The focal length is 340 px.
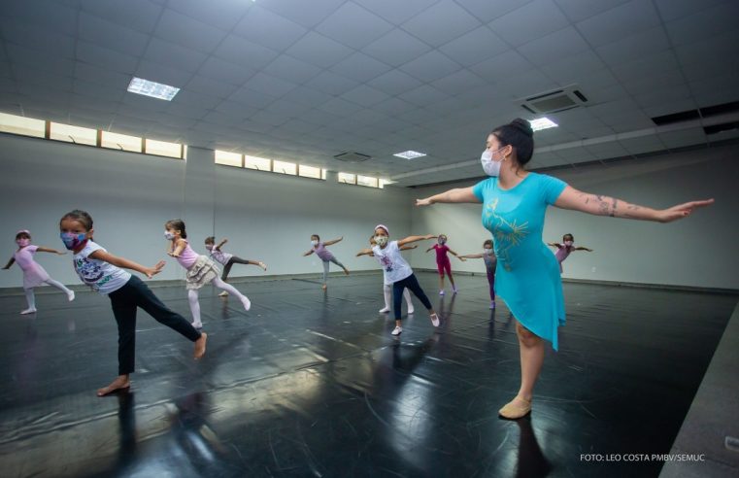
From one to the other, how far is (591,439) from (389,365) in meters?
1.71

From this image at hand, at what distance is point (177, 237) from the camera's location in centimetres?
386

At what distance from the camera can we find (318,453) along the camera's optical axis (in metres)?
1.88

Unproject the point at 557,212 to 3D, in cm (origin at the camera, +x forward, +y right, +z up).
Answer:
(1196, 669, 95)

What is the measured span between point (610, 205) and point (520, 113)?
5.88 meters

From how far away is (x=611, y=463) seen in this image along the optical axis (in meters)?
1.80

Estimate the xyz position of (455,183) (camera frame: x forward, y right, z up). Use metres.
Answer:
(14.50, 3.72, 2.40)

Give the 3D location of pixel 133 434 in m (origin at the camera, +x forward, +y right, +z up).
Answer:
(2.05, -1.43, -1.19)

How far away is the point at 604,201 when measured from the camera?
5.70 feet

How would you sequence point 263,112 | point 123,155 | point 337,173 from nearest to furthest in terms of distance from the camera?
1. point 263,112
2. point 123,155
3. point 337,173

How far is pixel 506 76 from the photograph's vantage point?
5301 mm

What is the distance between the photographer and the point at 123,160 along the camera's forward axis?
9.08m

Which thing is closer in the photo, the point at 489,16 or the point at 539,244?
the point at 539,244

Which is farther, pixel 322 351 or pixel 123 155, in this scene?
pixel 123 155

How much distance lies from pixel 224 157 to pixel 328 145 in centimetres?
396

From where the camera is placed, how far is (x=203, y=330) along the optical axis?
456 centimetres

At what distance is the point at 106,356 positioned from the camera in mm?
3508

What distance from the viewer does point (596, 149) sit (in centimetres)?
914

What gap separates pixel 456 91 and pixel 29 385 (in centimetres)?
651

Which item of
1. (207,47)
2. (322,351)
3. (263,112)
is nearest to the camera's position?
(322,351)

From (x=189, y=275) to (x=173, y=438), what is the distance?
294 cm

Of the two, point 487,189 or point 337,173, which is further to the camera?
point 337,173

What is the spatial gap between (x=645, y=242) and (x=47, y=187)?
16397 mm
